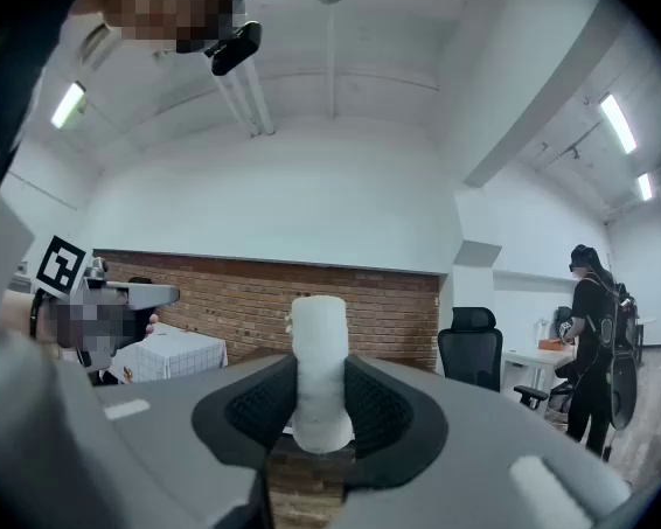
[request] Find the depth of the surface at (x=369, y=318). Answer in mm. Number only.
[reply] 1235
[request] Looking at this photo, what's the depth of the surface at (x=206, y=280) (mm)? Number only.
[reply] 1301
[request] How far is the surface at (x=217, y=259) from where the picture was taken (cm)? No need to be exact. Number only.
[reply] 134
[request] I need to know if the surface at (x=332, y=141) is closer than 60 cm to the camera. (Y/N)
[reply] N
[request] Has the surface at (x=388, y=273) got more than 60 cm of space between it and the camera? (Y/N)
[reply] Y
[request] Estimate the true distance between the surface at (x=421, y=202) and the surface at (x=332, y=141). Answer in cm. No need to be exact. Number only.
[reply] 97
